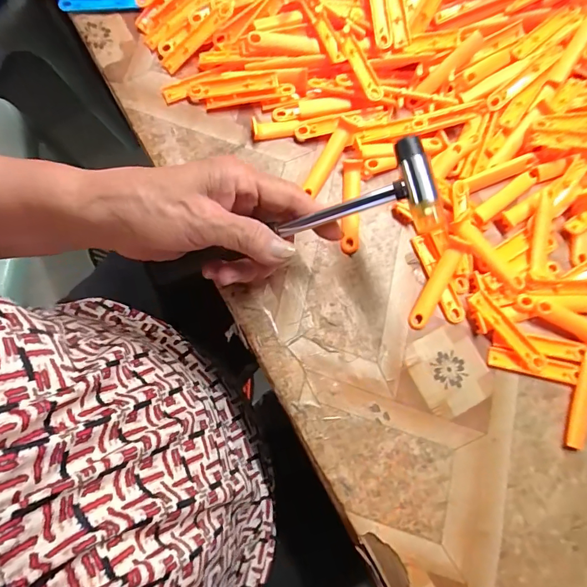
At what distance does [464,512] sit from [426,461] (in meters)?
0.042

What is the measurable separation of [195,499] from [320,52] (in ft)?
1.168

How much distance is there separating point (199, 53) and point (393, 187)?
22.7 cm

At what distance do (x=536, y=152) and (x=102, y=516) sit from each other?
0.403 m

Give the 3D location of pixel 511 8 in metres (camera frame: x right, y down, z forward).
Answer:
(0.185, -0.242, 0.345)

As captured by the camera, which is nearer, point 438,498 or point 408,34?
point 438,498

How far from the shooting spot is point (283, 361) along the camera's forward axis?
0.310m

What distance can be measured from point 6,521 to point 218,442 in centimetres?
17.3

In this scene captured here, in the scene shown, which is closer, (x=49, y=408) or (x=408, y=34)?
(x=49, y=408)

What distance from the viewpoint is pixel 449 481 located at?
298mm

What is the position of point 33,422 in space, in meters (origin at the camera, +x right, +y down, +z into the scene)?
(-0.127, 0.063, 0.198)

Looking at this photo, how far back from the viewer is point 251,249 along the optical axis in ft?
0.825

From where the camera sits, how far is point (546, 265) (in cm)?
33.2

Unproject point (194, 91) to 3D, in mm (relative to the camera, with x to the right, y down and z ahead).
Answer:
(-85, -173, 349)

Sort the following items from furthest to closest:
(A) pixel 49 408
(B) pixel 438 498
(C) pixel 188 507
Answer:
1. (B) pixel 438 498
2. (C) pixel 188 507
3. (A) pixel 49 408

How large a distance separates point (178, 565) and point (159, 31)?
40.9cm

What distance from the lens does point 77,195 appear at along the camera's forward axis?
0.241 m

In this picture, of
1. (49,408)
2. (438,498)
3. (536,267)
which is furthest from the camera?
(536,267)

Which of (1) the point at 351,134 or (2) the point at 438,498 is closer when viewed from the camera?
(2) the point at 438,498

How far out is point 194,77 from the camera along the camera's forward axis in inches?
13.94

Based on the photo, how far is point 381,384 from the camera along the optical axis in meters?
0.309

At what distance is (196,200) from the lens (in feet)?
0.788

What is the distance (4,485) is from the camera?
17.2cm
